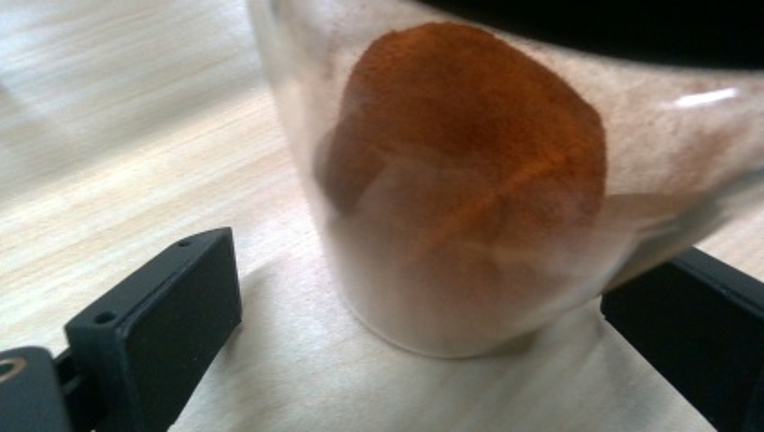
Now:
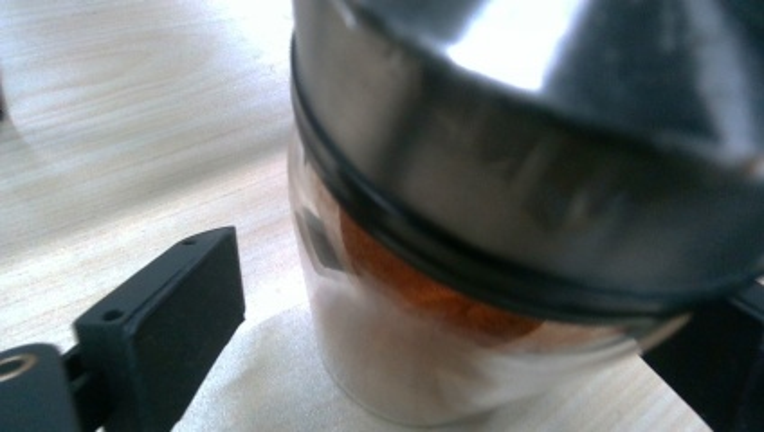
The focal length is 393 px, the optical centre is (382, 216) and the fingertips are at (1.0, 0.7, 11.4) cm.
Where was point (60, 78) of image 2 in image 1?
[34, 16]
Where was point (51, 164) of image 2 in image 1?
[32, 107]
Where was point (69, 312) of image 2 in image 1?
[63, 257]
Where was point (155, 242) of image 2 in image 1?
[150, 180]
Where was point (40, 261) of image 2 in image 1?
[29, 207]
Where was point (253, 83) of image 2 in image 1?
[239, 9]
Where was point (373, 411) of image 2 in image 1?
[398, 345]
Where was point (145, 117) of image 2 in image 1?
[128, 52]
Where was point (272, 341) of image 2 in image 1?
[282, 277]
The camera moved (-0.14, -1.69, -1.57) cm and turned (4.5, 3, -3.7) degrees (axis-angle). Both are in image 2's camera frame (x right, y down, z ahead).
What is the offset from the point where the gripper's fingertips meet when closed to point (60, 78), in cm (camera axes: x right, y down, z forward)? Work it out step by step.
Match in image 1: (34, 16)
Lens distortion: small
Corrected for the turn = (34, 16) rotated by (-4.5, -3, 3.7) degrees = (23, 23)
Shift in y = 23 − 78 = -55 px
Pixels from centre = 23 − 216 = -193 px
Depth = (focal length × move down − pixels from centre × move ahead) ÷ shift = (393 × (-1.69) − (-193) × (-1.57)) ÷ (-55) = (-664.17 − 303.01) ÷ (-55) = -967.18 ÷ (-55) = 17.6 cm
Right of the camera ≈ -14.6 cm
Down from the camera ≈ -6.3 cm
From the fingertips = (right, down, depth) − fingertips = (-14.6, -6.3, 17.6) − (1.0, 0.7, 11.4) = (-15.6, -7.0, 6.2) cm
Between the fingers? no
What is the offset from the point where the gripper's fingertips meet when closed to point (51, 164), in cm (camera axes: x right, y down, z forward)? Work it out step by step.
Match in image 1: (32, 107)
Lens distortion: small
Corrected for the turn = (32, 107) rotated by (-4.5, -3, 3.7) degrees = (9, 112)
Shift in y = 112 − 164 = -52 px
Pixels from centre = 112 − 216 = -104 px
Depth = (focal length × move down − pixels from centre × move ahead) ÷ shift = (393 × (-1.69) − (-104) × (-1.57)) ÷ (-52) = (-664.17 − 163.28) ÷ (-52) = -827.45 ÷ (-52) = 15.9 cm
Right of the camera ≈ -13.6 cm
Down from the camera ≈ -2.1 cm
From the fingertips = (right, down, depth) − fingertips = (-13.6, -2.1, 15.9) − (1.0, 0.7, 11.4) = (-14.6, -2.8, 4.5) cm
Between the fingers? no
